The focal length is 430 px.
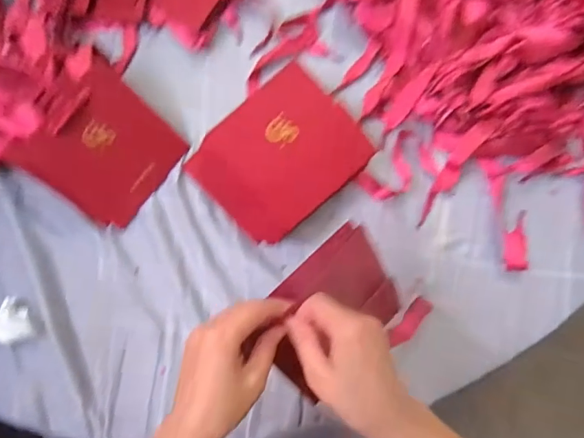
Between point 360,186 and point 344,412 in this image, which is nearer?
point 344,412

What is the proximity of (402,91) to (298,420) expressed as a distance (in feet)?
1.346

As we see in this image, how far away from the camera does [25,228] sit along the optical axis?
497 mm

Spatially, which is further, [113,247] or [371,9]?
[371,9]

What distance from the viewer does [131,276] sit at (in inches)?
19.60

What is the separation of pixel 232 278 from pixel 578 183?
41.4 centimetres

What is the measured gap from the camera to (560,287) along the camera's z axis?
19.80 inches

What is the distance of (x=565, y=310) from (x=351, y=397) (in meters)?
0.321

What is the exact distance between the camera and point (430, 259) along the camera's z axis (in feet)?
1.701

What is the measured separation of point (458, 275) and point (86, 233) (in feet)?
1.472

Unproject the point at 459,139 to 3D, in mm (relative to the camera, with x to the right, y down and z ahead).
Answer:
(192, -87, 537)

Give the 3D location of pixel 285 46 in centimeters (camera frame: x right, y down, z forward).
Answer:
(-1.3, -21.4, 58.1)

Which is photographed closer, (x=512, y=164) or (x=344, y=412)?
(x=344, y=412)

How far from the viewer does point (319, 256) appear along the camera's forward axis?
369mm

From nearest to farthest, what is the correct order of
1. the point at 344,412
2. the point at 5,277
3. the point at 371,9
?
the point at 344,412
the point at 5,277
the point at 371,9

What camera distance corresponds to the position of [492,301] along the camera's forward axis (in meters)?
0.501

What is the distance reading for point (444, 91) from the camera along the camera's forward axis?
0.541 m

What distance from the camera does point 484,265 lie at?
0.514 metres

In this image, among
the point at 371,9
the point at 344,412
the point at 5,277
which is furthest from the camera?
the point at 371,9

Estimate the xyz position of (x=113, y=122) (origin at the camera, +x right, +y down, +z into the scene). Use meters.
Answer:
(-0.210, -0.110, 0.500)

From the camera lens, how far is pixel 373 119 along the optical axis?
0.553 m

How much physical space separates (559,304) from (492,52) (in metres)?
0.291

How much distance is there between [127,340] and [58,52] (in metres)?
0.353
